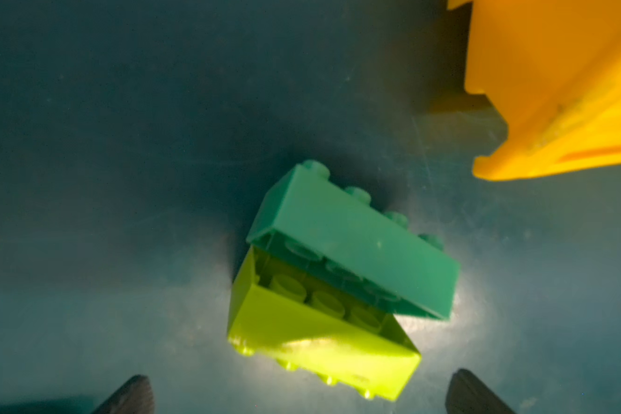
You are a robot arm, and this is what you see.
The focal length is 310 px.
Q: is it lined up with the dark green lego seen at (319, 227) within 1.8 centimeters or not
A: no
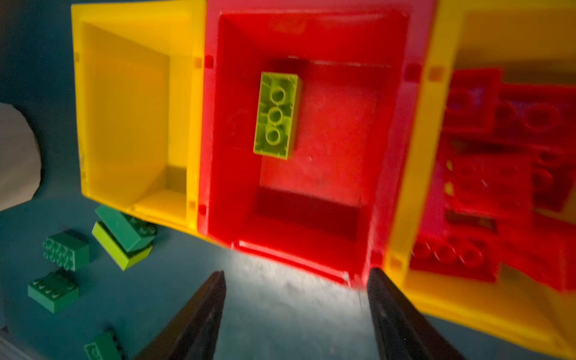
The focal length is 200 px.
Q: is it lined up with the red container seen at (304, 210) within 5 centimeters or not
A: yes
